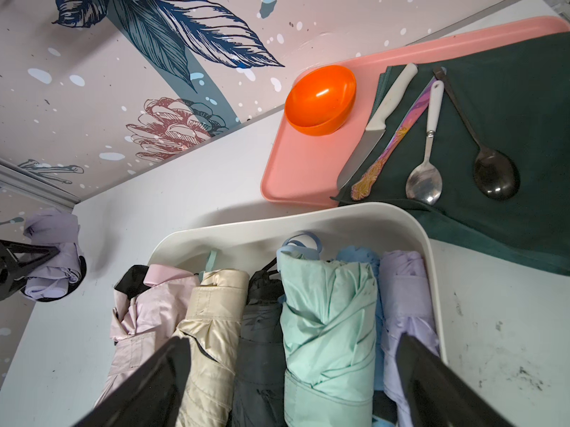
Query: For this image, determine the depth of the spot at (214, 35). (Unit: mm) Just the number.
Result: 428
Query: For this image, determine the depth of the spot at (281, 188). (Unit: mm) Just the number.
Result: 394
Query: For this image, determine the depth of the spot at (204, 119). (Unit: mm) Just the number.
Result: 560
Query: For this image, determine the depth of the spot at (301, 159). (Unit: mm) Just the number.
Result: 400
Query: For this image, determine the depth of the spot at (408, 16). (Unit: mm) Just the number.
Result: 399
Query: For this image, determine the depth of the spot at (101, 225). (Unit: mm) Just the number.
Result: 619
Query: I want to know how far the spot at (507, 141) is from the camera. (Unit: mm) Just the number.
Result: 258
